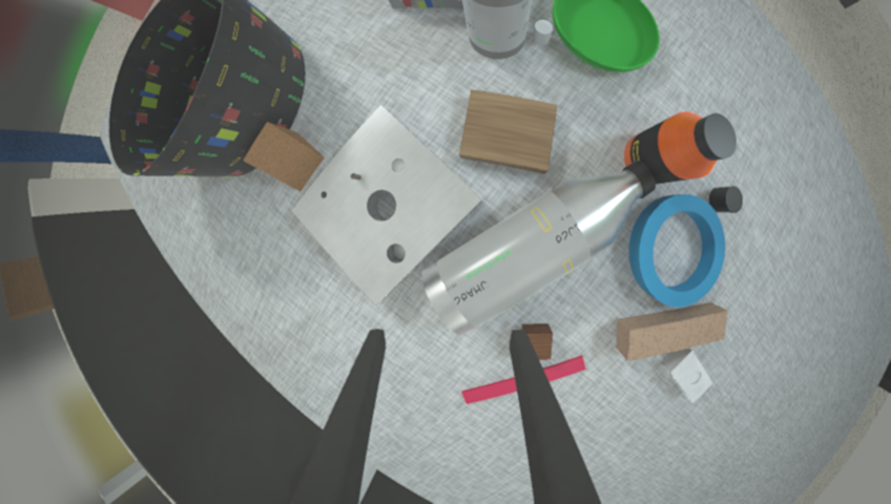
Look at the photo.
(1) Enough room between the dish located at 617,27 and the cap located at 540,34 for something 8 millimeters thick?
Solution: no
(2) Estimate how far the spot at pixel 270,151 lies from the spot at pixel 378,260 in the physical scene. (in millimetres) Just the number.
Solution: 153
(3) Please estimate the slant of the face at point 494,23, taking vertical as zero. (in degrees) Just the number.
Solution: 0
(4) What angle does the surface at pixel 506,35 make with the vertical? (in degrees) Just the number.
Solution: 0
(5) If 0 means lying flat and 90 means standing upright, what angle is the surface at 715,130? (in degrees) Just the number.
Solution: 0
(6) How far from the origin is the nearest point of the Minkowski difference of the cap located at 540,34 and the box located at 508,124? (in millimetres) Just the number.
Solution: 68
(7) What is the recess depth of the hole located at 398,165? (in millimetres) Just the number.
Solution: 4
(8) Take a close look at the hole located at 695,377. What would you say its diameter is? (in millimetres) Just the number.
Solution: 16
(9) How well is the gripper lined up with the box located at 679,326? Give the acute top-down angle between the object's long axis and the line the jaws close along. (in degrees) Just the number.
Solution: 7
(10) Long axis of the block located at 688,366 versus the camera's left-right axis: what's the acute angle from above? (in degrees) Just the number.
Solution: 44
